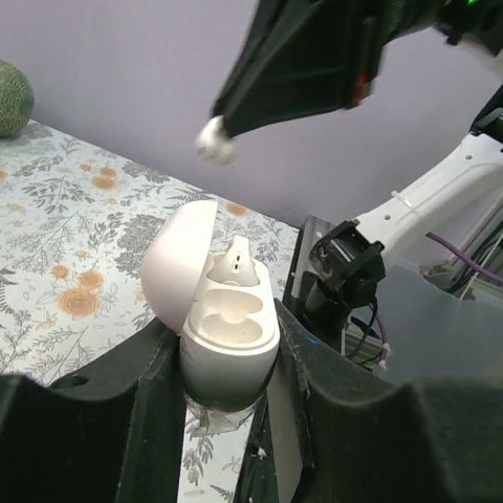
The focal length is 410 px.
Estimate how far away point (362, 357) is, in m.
0.56
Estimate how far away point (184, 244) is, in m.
0.11
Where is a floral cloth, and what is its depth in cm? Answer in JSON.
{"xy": [31, 227], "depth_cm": 55.8}
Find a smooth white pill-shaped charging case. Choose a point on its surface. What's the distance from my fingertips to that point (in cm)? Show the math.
Where the fingertips would meet: at (227, 305), depth ≈ 14.9 cm
Smooth white pill-shaped charging case: at (213, 298), depth ≈ 10.9 cm
Ahead = object depth - fingertip depth = 10.9 - 14.9 = -4.0 cm
Right of the fingertips ≈ -0.4 cm
Down from the fingertips ≈ -0.7 cm
Total distance = √(ahead² + right² + down²) = √((-4.0)² + (-0.4)² + (-0.7)²) = 4.1 cm
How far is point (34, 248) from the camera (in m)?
0.53
